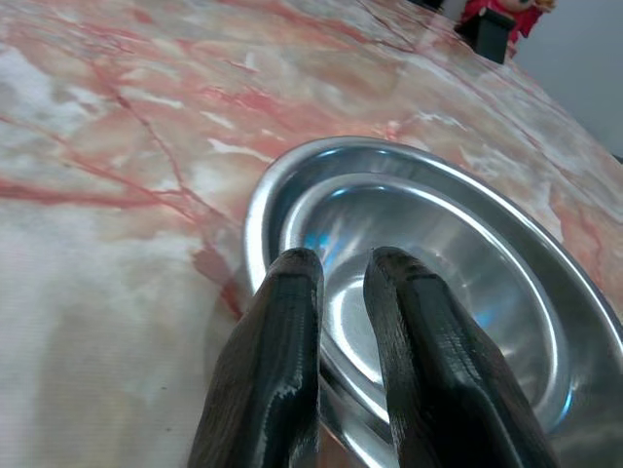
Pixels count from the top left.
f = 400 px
est. distance the bowl at 458,264 to point 149,359 - 0.157 m
measured depth of point 364,126 - 0.323 m
the bowl at 458,264 camera distance - 0.213 m
farther object (point 176,437 | point 142,301) - point 142,301
